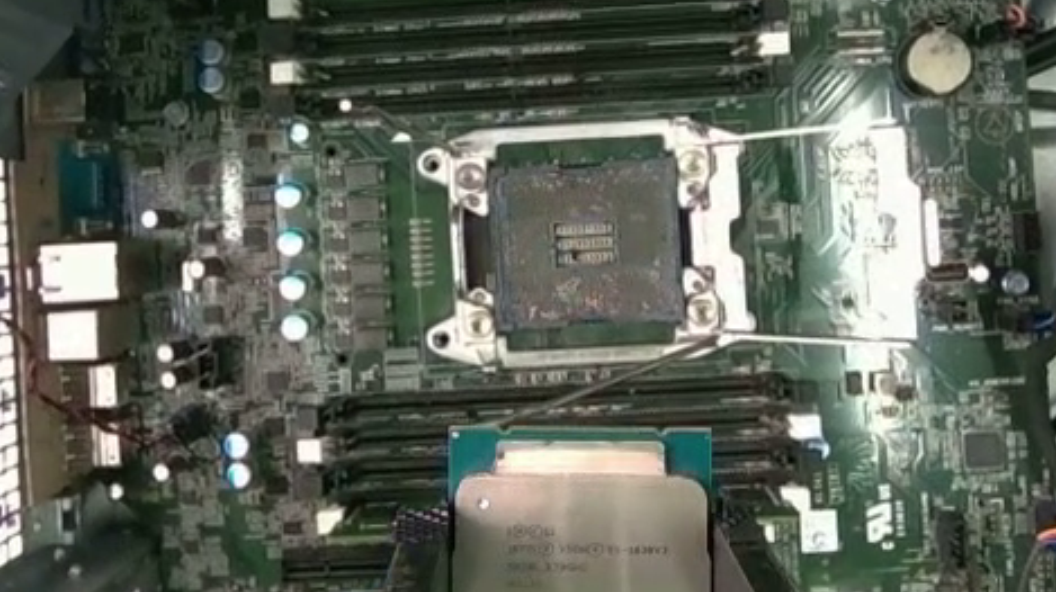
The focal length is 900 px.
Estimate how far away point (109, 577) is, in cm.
26.2
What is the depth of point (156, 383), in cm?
28.1
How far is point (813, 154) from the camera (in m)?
0.28
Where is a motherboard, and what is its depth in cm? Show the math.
Location: (428, 199)
Edge pixels: (143, 326), (1036, 291)
Span in the image = √((1036 − 143)² + (326 − 291)²) = 894 px
Real span ≈ 28.3 cm
Depth = focal length × real span ÷ span in the image = 900 × 28.3 ÷ 894 = 28.5 cm
